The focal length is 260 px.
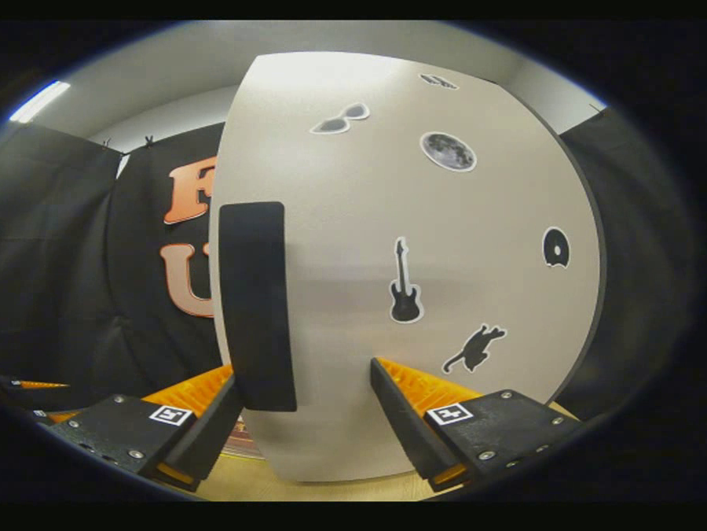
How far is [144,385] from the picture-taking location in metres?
0.42

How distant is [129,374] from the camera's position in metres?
0.44

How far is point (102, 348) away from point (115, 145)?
1040 millimetres

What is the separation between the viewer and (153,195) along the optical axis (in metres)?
0.58

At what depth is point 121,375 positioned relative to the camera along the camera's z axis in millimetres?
411

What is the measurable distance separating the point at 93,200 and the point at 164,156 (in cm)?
31.7

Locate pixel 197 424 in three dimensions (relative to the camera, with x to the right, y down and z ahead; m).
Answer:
(-0.051, 0.062, 0.060)

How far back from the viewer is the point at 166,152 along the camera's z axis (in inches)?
23.81

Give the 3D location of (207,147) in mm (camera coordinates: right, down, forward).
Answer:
(-448, -457, 669)

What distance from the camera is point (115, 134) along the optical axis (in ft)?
2.16

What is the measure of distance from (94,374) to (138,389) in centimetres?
13.1

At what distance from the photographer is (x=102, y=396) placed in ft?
1.01

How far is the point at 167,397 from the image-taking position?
7.2cm

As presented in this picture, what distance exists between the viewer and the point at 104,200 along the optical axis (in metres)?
0.42

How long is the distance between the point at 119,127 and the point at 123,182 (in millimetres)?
622

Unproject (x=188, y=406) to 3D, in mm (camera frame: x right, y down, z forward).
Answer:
(-61, 62, 71)
